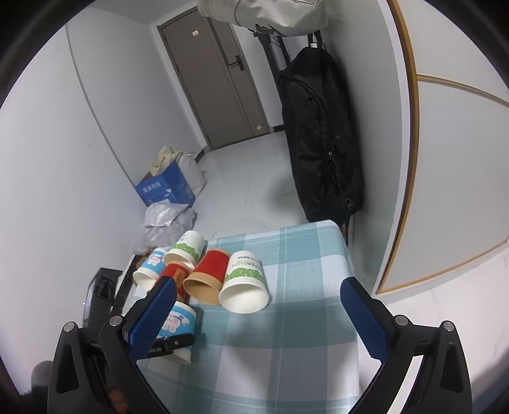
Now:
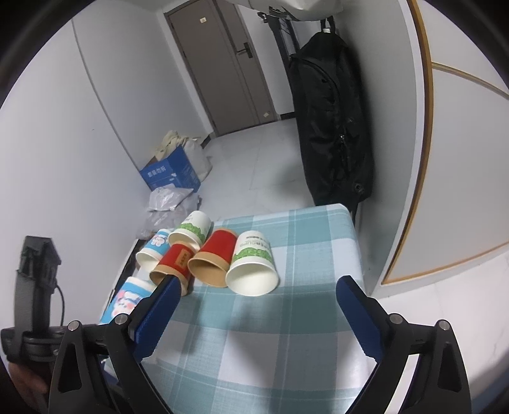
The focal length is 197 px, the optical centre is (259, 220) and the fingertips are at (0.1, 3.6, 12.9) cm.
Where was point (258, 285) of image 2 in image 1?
[250, 303]
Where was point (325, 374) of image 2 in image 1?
[317, 385]
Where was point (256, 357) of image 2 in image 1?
[251, 370]
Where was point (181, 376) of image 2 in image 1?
[180, 390]
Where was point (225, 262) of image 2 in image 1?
[218, 282]
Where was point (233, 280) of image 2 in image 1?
[226, 299]
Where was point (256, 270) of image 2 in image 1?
[248, 289]
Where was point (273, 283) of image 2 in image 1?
[264, 301]
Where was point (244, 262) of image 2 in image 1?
[235, 282]
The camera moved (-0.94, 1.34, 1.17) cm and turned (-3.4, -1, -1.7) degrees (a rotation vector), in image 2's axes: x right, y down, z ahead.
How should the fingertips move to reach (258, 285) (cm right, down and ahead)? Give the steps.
Same point in image 1: (250, 303)
Lens distortion: small
Without the rotation = (250, 303) rotated by (3.4, 1, 1.7) degrees = (251, 289)
Disparity in x = 251 - 258 = -7 px, too small to triangulate
Depth ~ 27.8 cm
Right of the camera ~ -0.2 cm
Down from the camera ~ 9.4 cm
Offset = (right, down, depth) - fingertips = (-0.2, 9.4, 27.8) - (0.1, 3.6, 12.9) = (-0.3, 5.8, 14.9) cm
Between the fingers? no
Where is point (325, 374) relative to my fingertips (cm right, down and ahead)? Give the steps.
Same point in image 1: (317, 385)
Lens distortion: too large to triangulate
Depth ~ 16.6 cm
Right of the camera ~ 7.6 cm
Down from the camera ~ 17.7 cm
Offset = (right, down, depth) - fingertips = (7.6, 17.7, 16.6) - (0.1, 3.6, 12.9) = (7.5, 14.1, 3.7) cm
Between the fingers? no
